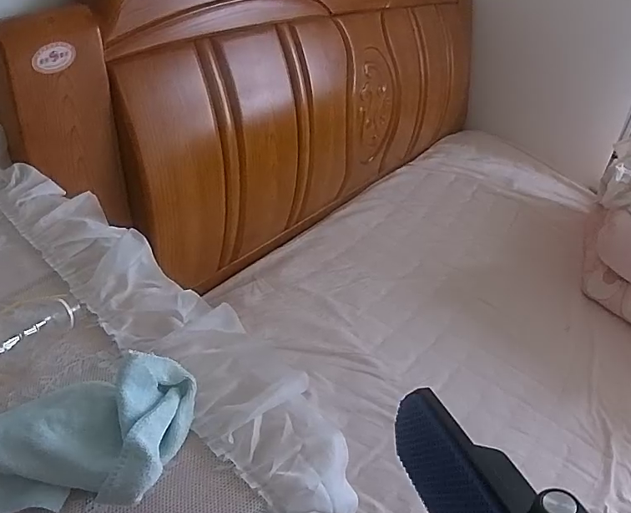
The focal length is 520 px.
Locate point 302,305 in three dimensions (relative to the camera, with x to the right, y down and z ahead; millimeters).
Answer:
(-22, 87, 923)

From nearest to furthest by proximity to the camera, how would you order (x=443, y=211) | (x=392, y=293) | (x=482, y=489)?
(x=482, y=489), (x=392, y=293), (x=443, y=211)

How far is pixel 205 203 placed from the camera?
78.5cm

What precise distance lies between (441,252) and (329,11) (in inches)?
22.12

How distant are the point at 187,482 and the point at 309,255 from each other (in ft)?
2.404

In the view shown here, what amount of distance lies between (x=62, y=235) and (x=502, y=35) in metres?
1.560

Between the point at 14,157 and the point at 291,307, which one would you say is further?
the point at 291,307

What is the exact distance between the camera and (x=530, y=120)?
5.304 ft

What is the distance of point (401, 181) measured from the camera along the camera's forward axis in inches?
52.19

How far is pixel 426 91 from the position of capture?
131.8cm

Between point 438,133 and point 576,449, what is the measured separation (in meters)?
1.015

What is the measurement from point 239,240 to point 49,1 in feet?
1.678

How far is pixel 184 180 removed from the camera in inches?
28.72

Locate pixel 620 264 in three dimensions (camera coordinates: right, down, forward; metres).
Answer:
(0.718, 0.019, 1.041)

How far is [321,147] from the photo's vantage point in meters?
0.995

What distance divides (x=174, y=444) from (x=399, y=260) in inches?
31.78

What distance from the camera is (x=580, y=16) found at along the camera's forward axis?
136.0 centimetres

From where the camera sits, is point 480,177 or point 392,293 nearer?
point 392,293

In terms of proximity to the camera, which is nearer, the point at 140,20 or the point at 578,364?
the point at 140,20

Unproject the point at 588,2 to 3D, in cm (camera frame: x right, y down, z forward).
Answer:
(92.0, -76.1, 132.1)

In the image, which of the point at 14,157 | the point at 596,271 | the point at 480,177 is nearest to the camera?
the point at 14,157

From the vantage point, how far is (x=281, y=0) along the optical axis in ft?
2.675

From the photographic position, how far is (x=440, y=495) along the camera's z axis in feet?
0.318
